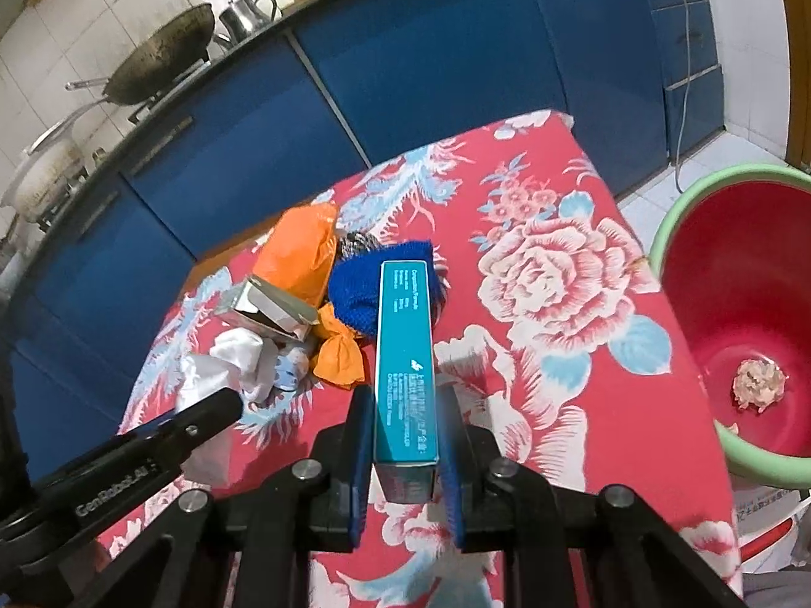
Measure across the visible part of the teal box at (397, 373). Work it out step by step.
True span ≈ 1.9 cm
Opposite edges: (374, 373), (434, 373)
Span in the image = 434 - 374 = 60 px
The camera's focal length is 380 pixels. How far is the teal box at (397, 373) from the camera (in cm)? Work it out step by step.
Distance from the camera = focal length · true span / span in the image = 380 · 1.9 / 60 = 12.0 cm
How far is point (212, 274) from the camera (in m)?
0.489
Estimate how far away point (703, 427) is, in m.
0.127
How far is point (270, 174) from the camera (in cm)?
62.5
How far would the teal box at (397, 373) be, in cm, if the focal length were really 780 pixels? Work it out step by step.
Distance from the camera = focal length · true span / span in the image = 780 · 1.9 / 60 = 24.7 cm
